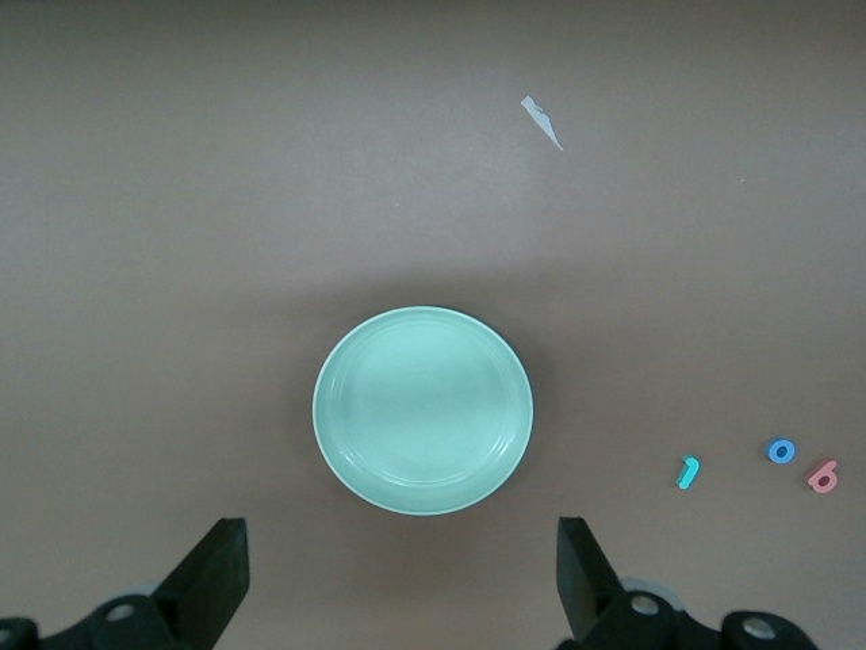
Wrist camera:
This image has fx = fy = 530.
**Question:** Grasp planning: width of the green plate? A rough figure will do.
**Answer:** 20 cm wide.

